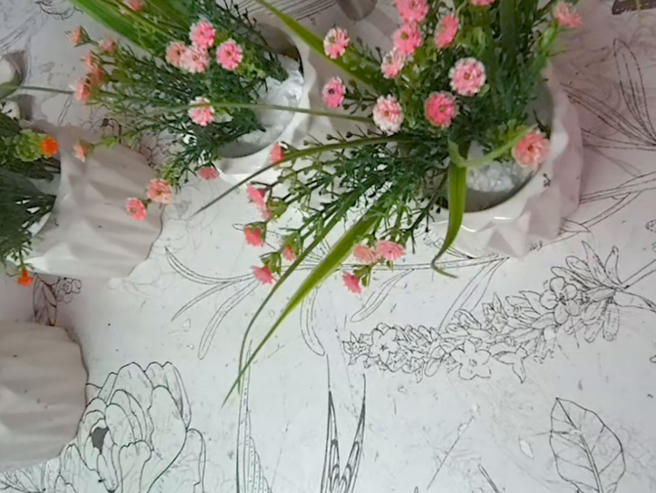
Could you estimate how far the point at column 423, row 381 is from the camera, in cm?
33.3 centimetres
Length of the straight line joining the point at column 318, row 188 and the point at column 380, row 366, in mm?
149 millimetres
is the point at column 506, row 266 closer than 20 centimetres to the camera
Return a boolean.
false
